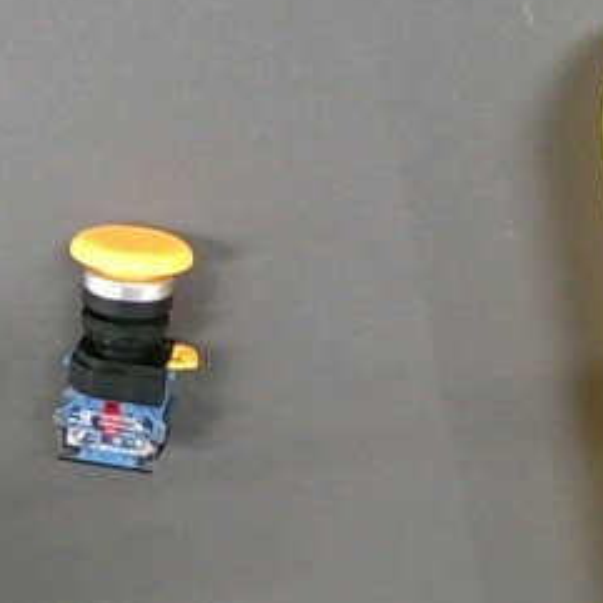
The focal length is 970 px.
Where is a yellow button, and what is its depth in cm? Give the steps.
Pixel: (118, 251)
Endpoints: (71, 253), (191, 253)
Size in pixels = 191 − 71 = 120 px
Real size ≈ 3.9 cm
Distance = focal length × real size / size in pixels = 970 × 3.9 / 120 = 31.5 cm
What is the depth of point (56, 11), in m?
0.31
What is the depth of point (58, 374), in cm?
34.7
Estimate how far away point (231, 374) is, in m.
0.34
